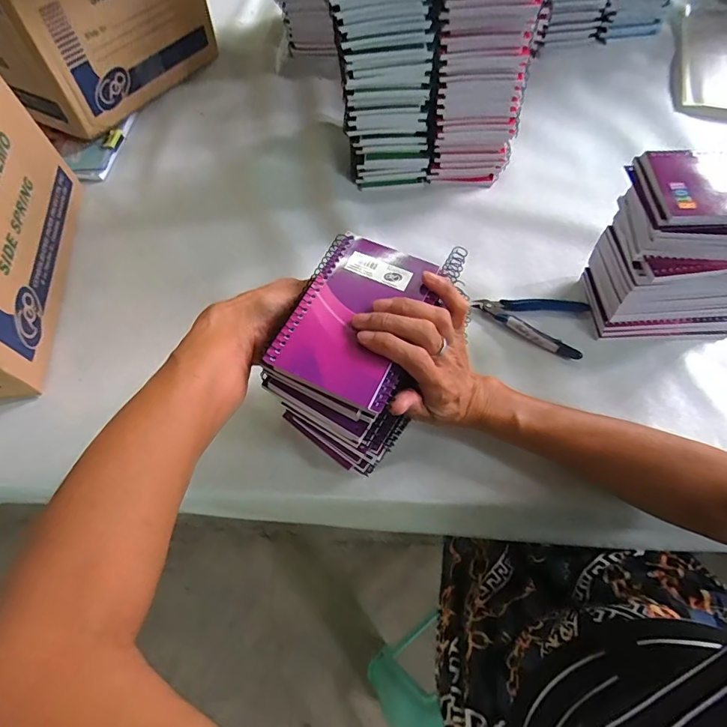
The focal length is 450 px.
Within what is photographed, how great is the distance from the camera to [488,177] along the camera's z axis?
58.0 centimetres

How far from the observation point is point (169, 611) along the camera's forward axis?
1098 millimetres

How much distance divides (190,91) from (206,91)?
0.02 m

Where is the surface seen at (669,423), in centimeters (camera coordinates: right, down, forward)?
(29.1, 5.7, 42.4)

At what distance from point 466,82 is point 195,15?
46.6 centimetres

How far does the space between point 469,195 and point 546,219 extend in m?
0.10

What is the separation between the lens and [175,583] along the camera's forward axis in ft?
3.72

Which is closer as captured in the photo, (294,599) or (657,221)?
(657,221)

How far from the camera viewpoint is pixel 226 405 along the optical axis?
29.1cm

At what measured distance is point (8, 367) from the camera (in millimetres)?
419

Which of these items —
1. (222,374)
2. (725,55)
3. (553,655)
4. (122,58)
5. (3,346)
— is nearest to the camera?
(222,374)

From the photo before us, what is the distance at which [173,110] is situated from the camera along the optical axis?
675mm

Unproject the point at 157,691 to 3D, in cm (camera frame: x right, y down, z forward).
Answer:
(-7.6, 12.1, 16.4)

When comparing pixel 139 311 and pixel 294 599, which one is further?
pixel 294 599

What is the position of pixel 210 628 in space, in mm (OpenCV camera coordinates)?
(-371, 644, 1084)

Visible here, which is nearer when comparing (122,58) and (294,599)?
(122,58)

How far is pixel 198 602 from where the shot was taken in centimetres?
111.2

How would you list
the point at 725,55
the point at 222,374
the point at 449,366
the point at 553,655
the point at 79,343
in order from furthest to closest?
1. the point at 725,55
2. the point at 79,343
3. the point at 553,655
4. the point at 449,366
5. the point at 222,374

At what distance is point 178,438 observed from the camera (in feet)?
0.82

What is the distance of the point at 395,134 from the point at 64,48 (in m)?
0.42

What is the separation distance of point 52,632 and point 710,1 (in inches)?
44.84

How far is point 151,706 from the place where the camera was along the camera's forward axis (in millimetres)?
154

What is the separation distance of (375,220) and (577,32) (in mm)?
509
